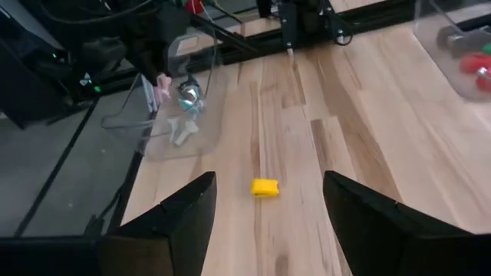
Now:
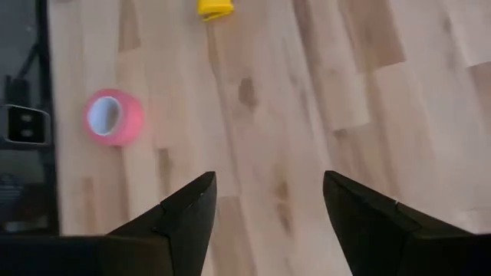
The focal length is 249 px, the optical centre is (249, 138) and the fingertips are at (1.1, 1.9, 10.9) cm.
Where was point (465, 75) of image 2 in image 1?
out of view
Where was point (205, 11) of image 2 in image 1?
[256, 191]
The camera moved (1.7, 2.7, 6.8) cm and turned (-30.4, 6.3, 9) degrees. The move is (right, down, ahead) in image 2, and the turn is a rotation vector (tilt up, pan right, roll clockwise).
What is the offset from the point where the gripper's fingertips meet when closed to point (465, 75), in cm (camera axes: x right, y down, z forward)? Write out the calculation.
Same point in image 1: out of view, so can't triangulate
Estimated depth: about 21.6 cm
Right of the camera: about 19.0 cm
Down from the camera: about -5.5 cm
Offset = (right, down, depth) - fingertips = (19.0, -5.5, 21.6) - (1.1, 1.9, 10.9) = (17.9, -7.4, 10.7) cm
If I closed now, would that point be between the fingertips? no
